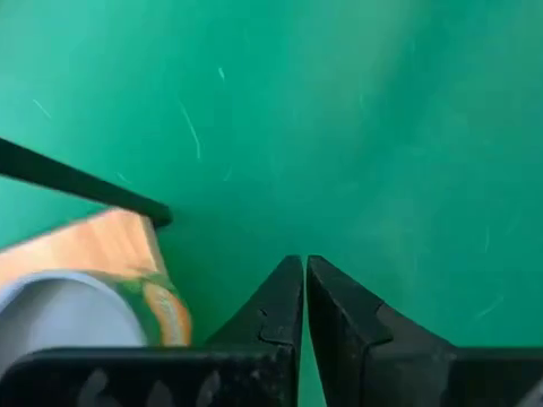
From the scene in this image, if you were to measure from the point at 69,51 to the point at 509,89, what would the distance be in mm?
284

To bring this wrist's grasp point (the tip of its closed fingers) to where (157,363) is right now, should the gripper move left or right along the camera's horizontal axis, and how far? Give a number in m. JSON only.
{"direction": "left", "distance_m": 0.021}

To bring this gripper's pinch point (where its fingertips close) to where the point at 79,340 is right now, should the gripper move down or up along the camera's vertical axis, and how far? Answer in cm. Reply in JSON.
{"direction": "down", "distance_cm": 3.3}

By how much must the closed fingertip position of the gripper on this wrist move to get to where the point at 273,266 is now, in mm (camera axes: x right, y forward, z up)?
(-9, 107, -17)

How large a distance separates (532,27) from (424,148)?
0.346 feet

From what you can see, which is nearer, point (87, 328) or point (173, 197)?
point (87, 328)

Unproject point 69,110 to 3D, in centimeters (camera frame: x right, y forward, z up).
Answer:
(-13.1, 23.7, 6.1)

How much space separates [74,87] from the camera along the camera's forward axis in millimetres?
240

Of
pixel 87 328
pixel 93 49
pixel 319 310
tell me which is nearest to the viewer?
pixel 319 310

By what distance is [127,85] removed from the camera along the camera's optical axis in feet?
0.78

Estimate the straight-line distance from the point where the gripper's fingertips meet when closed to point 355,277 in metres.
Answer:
0.11

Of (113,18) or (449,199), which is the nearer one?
(449,199)

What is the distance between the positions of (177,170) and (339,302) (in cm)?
17.4

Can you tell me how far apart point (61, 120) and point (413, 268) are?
238mm

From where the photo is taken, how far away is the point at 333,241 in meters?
0.22

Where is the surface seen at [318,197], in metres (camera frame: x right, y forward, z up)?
(0.028, 0.221, 0.004)

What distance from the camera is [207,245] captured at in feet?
0.72

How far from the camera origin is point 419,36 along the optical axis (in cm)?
23.3

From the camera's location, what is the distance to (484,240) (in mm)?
212

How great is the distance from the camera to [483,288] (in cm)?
20.8

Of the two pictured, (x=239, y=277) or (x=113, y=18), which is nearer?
(x=239, y=277)

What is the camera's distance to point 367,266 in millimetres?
213

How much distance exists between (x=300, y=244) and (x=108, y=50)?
0.588ft

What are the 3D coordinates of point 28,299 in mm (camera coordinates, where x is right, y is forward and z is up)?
(-94, 140, -37)

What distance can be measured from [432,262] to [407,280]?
0.02 m

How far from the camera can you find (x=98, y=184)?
139 millimetres

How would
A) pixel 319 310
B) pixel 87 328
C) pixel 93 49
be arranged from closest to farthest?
pixel 319 310 < pixel 87 328 < pixel 93 49
